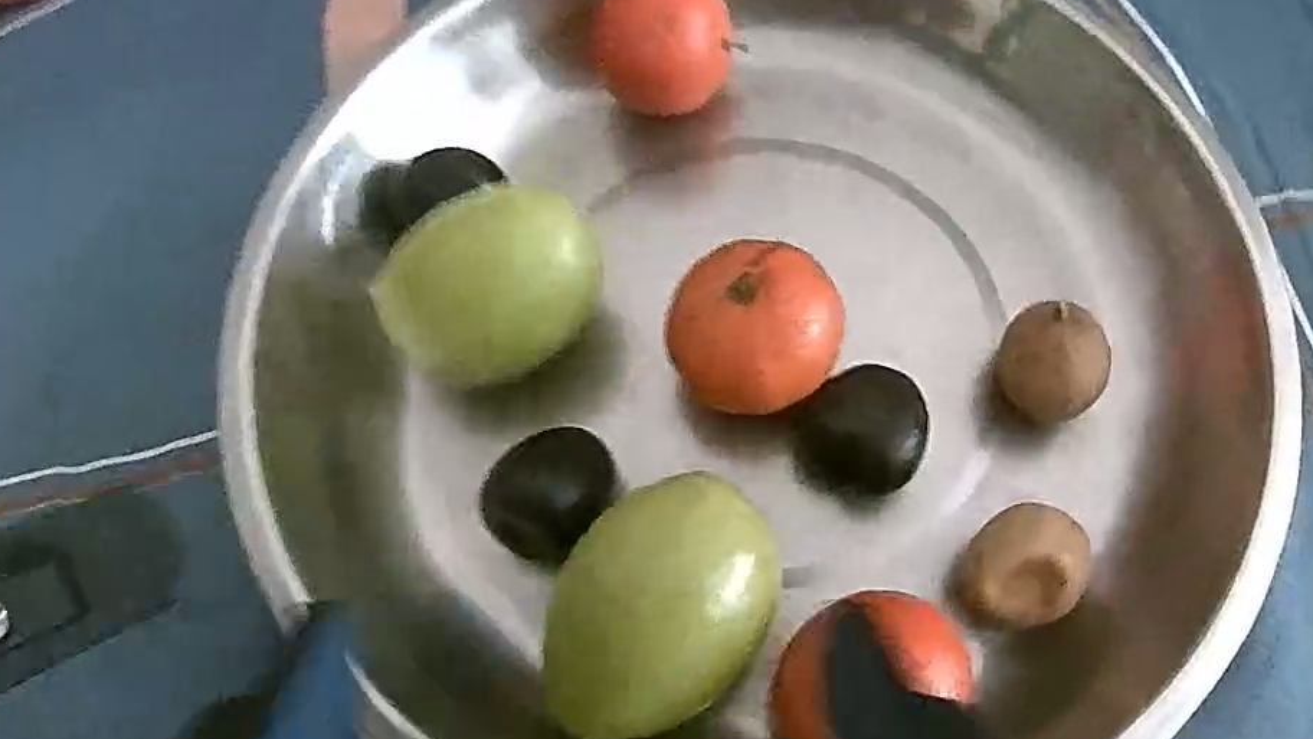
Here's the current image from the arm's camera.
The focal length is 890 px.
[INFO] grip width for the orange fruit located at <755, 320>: 1.4 inches.
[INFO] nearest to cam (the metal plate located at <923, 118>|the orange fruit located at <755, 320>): The orange fruit.
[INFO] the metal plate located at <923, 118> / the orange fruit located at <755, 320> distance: 3.6 inches.
